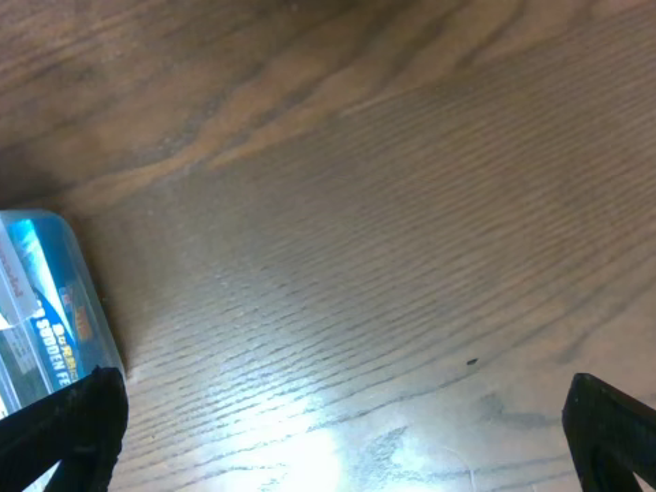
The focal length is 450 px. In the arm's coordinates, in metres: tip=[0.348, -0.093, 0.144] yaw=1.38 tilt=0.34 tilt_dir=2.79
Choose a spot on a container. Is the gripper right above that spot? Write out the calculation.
Container: at (10, 328)
Going straight down, the gripper lands at: (331, 279)
Gap right in the picture ≈ -0.142 m
Gap up in the picture ≈ -0.012 m
Picture right, in the arm's axes = (cos(yaw), sin(yaw)) = (cos(1.38), sin(1.38)) = (0.190, 0.982)
Picture up, in the arm's axes = (-sin(yaw), cos(yaw)) = (-0.982, 0.190)
Move = gap right × picture right + gap up × picture up = -0.142 × (0.190, 0.982) + (-0.012) × (-0.982, 0.190) = (-0.015, -0.142) m
New position = tip + move = (0.348, -0.093) + (-0.015, -0.142) = (0.333, -0.235) m
Length of the move = √((-0.015)² + (-0.142)²) = 0.143 m
Lined up (within 0.02 m)? 0.143 ≥ 0.02, so no
